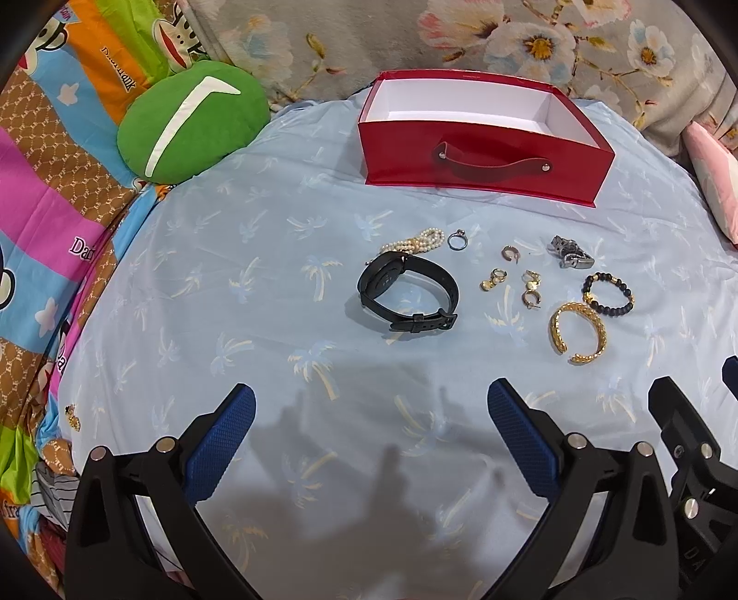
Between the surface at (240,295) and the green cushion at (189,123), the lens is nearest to the surface at (240,295).
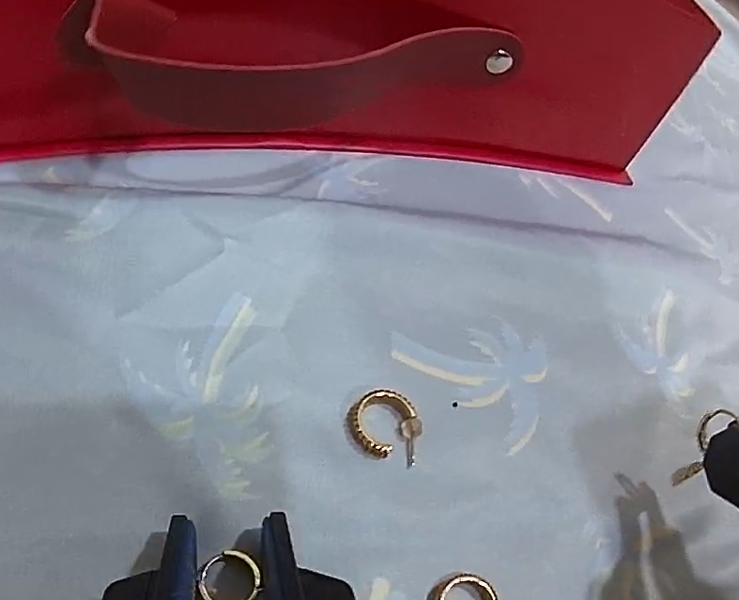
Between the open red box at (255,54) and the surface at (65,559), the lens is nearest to the surface at (65,559).
